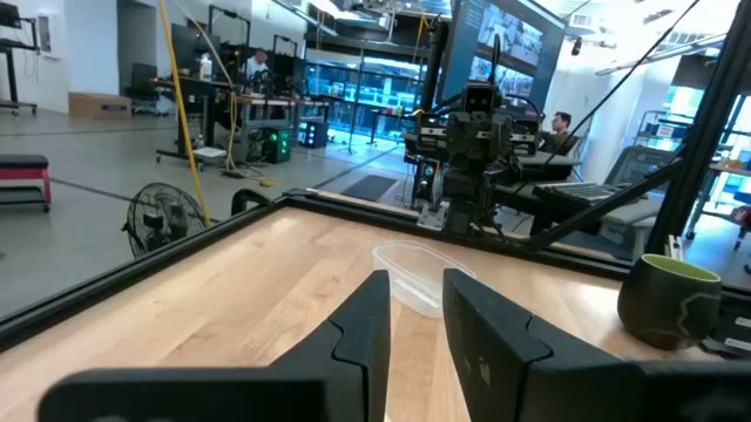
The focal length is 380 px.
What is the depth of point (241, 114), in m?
4.911
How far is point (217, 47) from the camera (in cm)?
475.4
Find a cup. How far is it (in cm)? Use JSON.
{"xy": [669, 298], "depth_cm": 46.9}
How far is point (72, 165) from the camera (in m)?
3.774
